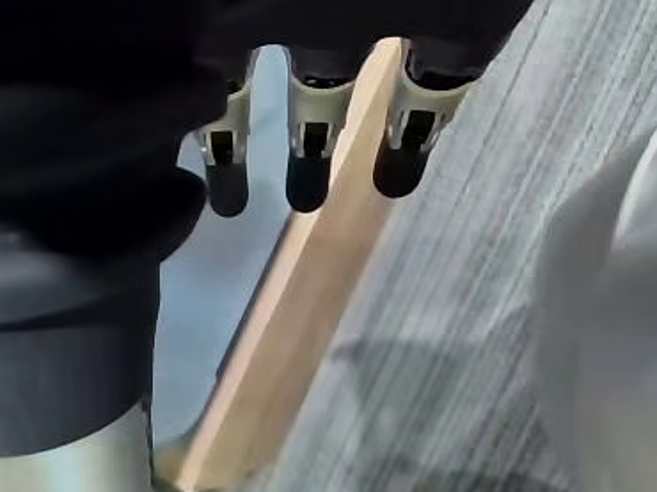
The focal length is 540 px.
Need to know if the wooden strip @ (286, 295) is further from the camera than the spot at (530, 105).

no

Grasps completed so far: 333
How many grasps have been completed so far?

So far, 333 grasps have been completed.

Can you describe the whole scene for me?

Dark gripper fingers with pale fittings reach in from the top, and a large dark shape fills the left side. Below them, a tan strip runs diagonally between a smooth blue-grey area and a streaky grey surface. A blurry pale grey shape sits at the right edge.

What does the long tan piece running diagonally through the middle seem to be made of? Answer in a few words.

It looks like wood.

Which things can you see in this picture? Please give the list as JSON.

["dark gripper fingers with pale fittings", "large dark shape on the left", "tan diagonal strip", "smooth blue-grey area", "streaky grey surface", "blurry pale grey shape on the right"]

